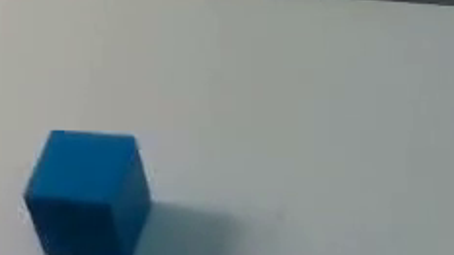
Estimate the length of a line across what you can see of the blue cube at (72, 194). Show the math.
Physical size: about 7.2 cm
Edge pixels: (26, 190), (150, 203)
Size in the image = sqrt((150 - 26)^2 + (203 - 190)^2) = 125 px
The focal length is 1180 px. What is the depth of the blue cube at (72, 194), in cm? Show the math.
Distance = focal length * physical size / size in the image = 1180 * 7.2 / 125 = 68.0 cm
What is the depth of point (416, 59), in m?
0.735
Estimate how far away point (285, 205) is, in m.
0.664
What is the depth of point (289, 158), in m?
0.691
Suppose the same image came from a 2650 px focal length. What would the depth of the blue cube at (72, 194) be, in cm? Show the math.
Distance = focal length * physical size / size in the image = 2650 * 7.2 / 125 = 152.6 cm
